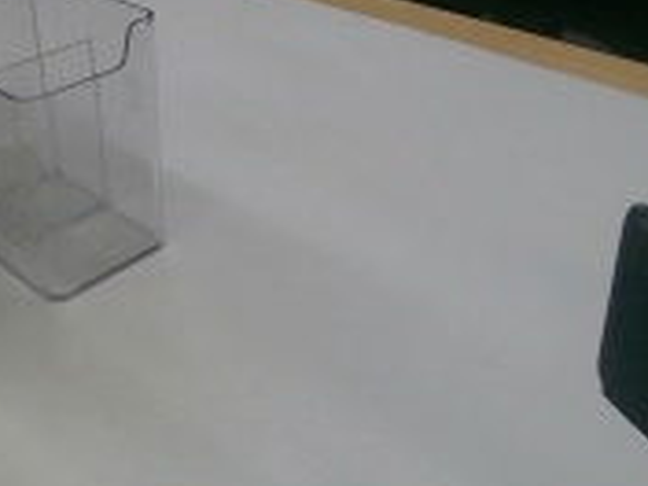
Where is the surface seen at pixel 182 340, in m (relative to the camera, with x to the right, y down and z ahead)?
(-0.052, 0.036, 0.292)

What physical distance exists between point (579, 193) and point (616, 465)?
16.2 cm

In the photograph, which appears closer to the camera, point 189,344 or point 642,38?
point 189,344

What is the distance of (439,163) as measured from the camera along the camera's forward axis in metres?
0.41

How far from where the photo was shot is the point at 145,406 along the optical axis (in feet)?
0.86

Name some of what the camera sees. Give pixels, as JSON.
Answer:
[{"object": "clear plastic box", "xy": [16, 123]}]

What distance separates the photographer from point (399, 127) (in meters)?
0.44

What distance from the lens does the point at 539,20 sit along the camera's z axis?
7.270 feet

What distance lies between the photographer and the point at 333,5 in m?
0.61

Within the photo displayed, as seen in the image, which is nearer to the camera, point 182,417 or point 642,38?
point 182,417

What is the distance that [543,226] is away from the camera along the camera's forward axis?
371 millimetres

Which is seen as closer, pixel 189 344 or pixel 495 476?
pixel 495 476

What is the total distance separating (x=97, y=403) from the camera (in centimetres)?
26.1

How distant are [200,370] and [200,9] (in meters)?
0.39

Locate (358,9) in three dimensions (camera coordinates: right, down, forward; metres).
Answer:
(0.026, -0.189, 0.653)

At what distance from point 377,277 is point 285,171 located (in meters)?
0.09

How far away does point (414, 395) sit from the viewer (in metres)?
0.28

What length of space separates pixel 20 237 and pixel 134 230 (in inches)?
1.84
